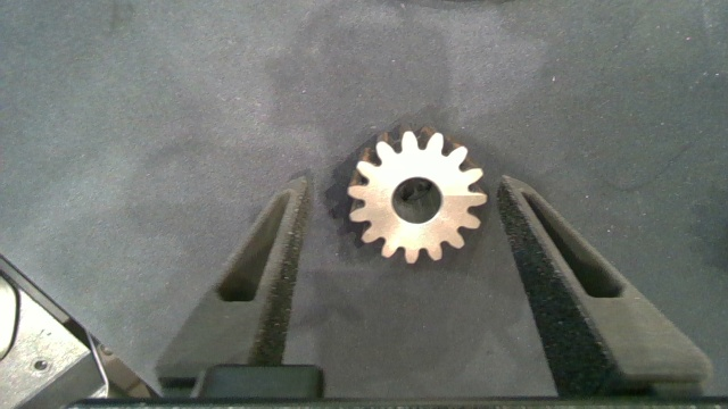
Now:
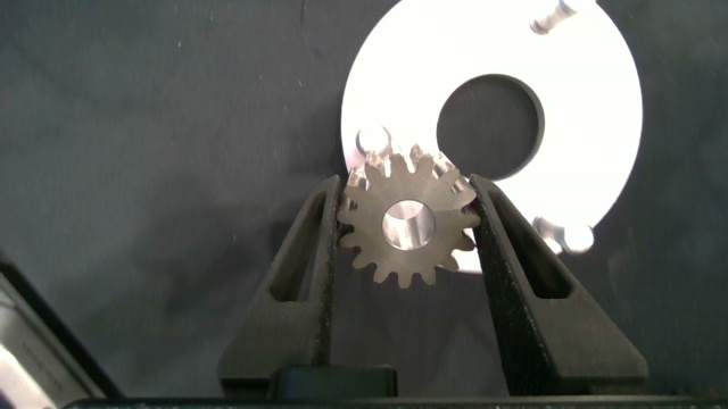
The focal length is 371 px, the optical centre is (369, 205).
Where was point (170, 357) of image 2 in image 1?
[43, 196]
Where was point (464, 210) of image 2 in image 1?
on the gripper
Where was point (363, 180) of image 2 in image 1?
moved
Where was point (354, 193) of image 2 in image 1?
moved
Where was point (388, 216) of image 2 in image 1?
moved
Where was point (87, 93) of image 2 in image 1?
out of view
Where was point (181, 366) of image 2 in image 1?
[62, 208]
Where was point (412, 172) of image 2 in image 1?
moved
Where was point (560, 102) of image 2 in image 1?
out of view
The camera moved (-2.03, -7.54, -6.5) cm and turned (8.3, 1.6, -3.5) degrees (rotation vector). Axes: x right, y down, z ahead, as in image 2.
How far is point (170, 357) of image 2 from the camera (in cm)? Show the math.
Match in image 1: (43, 196)
Lens distortion: small
Corrected for the turn = (43, 196) rotated by (-8.3, -1.6, 3.5) degrees = (23, 230)
Parallax in x = 23 - 170 = -147 px
Pixels from centre = 23 - 369 = -346 px
Depth = (focal length * move right - pixels from centre * move ahead) / parallax = (371 * (-2.03) - (-346) * (-6.5)) / (-147) = (-753.13 - 2249) / (-147) = -3002.13 / (-147) = 20.4 cm
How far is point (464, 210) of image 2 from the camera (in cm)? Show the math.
Match in image 1: it moves with the camera, so can't triangulate
Estimated depth ≈ 10.8 cm
